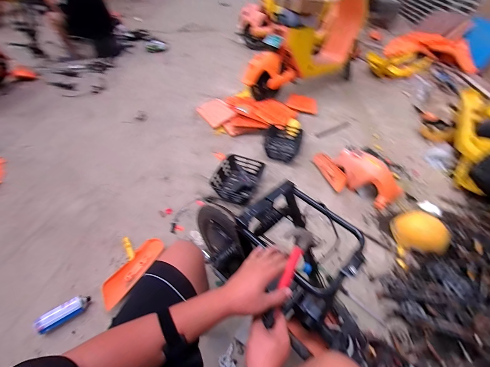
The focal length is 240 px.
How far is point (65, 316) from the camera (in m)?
0.940
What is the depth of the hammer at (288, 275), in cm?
49.7
